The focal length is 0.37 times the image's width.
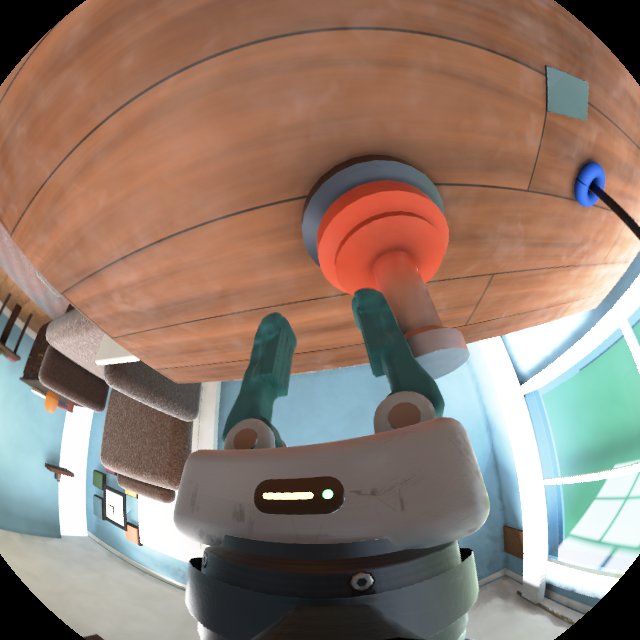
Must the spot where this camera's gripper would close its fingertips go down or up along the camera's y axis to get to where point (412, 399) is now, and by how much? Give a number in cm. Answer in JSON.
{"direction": "down", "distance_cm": 2.3}

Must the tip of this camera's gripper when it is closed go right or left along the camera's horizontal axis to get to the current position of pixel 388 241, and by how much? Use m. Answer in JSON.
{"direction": "right", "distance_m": 0.040}

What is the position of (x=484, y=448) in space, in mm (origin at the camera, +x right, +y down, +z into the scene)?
(1517, 1185, 1613)

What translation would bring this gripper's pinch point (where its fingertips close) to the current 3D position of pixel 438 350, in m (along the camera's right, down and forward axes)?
(0.048, 0.013, -0.033)

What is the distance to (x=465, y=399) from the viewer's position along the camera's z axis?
6.300 feet

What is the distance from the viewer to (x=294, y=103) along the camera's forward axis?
10.3 cm

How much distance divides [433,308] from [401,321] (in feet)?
0.06

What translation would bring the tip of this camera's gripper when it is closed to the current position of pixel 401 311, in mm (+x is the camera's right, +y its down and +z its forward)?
(40, -4, -7)

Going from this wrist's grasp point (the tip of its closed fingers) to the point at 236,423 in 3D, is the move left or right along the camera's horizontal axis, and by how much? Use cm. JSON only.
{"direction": "left", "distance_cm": 3.2}

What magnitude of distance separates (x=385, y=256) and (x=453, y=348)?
0.235 ft

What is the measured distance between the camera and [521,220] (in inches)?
6.84

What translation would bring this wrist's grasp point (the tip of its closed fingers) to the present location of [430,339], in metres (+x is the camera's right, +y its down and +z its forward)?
(0.045, 0.008, -0.030)

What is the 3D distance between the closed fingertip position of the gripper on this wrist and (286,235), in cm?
10.1

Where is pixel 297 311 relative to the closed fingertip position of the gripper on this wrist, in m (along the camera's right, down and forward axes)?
(-0.027, -0.010, 0.153)

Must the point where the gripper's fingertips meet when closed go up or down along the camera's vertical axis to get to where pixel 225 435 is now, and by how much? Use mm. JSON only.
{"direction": "down", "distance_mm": 41}

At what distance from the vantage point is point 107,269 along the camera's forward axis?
18.3cm

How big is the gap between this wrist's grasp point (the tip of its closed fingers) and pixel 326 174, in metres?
0.10

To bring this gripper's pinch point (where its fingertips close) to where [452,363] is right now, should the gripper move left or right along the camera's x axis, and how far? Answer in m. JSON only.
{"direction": "right", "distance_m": 0.065}

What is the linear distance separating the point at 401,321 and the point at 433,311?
0.71 inches

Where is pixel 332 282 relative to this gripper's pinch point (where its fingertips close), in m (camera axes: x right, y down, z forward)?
(0.008, -0.028, 0.053)
